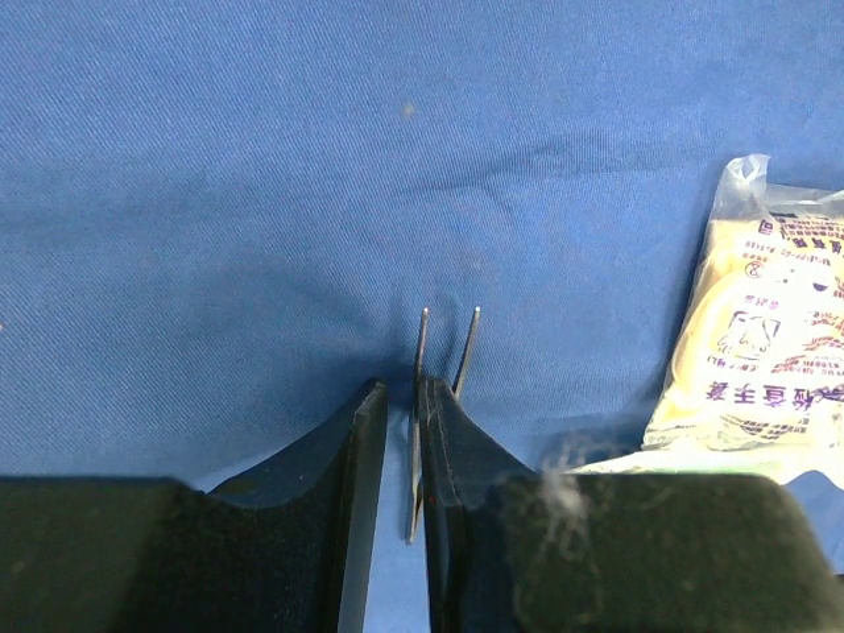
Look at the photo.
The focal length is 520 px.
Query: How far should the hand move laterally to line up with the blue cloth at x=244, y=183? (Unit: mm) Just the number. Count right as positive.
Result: -32
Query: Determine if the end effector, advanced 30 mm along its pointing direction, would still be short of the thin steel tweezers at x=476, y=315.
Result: No.
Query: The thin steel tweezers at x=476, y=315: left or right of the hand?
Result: right
